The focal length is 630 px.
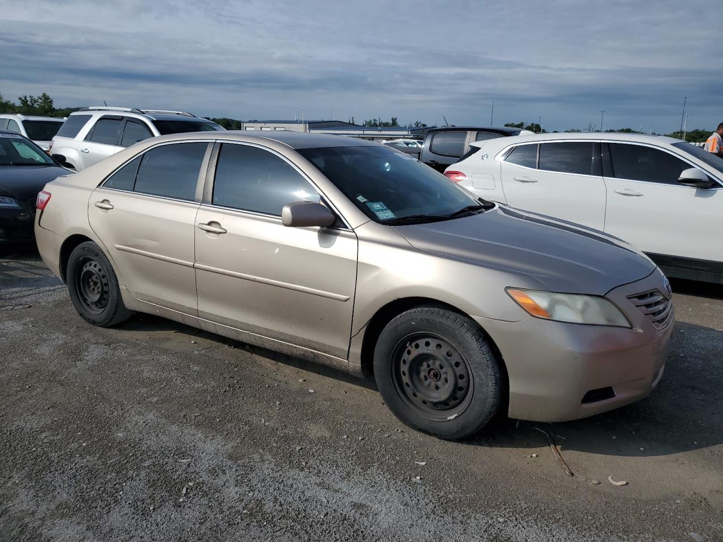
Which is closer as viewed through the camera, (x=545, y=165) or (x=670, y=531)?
(x=670, y=531)

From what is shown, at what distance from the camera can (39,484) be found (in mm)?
3045

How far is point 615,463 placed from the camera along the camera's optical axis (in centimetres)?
330

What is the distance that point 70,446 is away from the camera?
3402 mm

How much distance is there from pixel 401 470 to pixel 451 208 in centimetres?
186

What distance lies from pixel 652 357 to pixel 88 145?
10.7 m

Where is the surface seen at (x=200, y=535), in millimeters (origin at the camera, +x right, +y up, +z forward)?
(-683, -1125, 2684)

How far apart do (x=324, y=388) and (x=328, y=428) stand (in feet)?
1.88

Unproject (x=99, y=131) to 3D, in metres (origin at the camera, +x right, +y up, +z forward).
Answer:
(-4.75, 2.53, 11.41)

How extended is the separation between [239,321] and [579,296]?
2.20m

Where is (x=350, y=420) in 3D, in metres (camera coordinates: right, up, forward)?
(-0.07, -0.89, 3.76)

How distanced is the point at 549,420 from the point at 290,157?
88.5 inches

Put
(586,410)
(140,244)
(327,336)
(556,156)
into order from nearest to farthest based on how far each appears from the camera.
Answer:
1. (586,410)
2. (327,336)
3. (140,244)
4. (556,156)

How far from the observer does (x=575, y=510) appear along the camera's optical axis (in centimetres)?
289

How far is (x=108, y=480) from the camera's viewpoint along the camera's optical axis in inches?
121

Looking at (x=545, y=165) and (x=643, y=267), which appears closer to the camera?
(x=643, y=267)

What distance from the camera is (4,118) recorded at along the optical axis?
14.4m

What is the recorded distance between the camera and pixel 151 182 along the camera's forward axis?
4785 mm

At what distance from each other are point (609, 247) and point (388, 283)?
144 centimetres

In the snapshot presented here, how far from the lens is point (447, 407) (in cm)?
345

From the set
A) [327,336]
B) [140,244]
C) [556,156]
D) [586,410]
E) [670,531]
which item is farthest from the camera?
[556,156]

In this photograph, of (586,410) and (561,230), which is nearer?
(586,410)

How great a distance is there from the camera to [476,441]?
3510 mm
